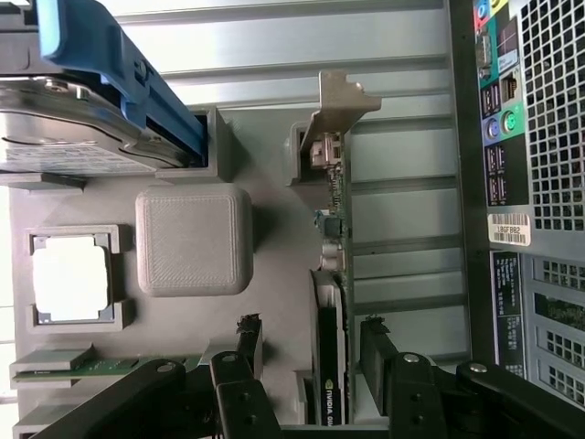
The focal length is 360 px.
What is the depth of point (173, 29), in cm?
23.4
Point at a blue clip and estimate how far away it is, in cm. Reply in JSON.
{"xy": [82, 37], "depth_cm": 7.5}
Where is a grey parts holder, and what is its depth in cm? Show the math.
Position in the image: (194, 228)
Edge pixels: (137, 242), (251, 239)
Size in the image = sqrt((251 - 137)**2 + (242 - 239)**2) = 114 px
True size ~ 2.9 cm
Depth = focal length * true size / size in the image = 360 * 2.9 / 114 = 9.2 cm
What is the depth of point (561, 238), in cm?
16.4
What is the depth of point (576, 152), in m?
0.154
